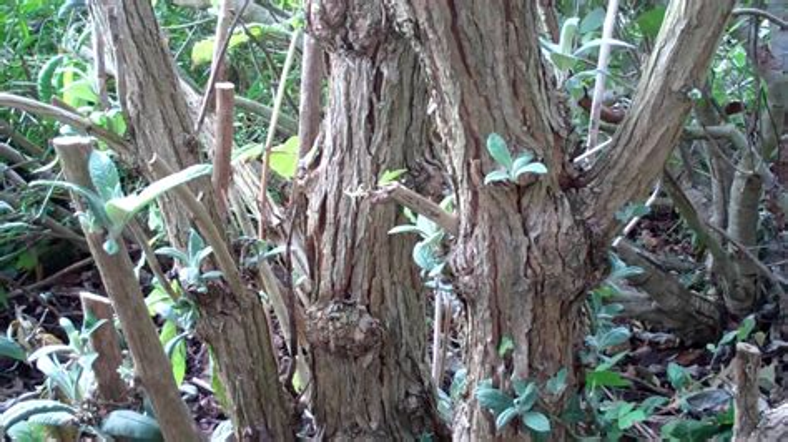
- How long is the small twig at column 271, row 133, as best you can tell?
[1] 0.18 meters [2] 0.45 meters [3] 0.73 meters [4] 0.28 meters
- 1
- How long is the green leaf at column 150, row 195, as best you can tell?
[1] 0.08 meters [2] 0.16 meters
- 1
- The green leaf at column 150, row 195 is how far from the gnarled knot on trunk at column 343, row 328?
[1] 0.04 meters [2] 0.15 meters [3] 0.29 meters [4] 0.07 meters
- 3
- Which one is closer up, the small twig at column 271, row 133 or the green leaf at column 150, row 195?
[1] the green leaf [2] the small twig
- 1
- gripper aperture needed for the gnarled knot on trunk at column 343, row 328?
[1] 0.06 meters [2] 0.26 meters [3] 0.13 meters
- 1
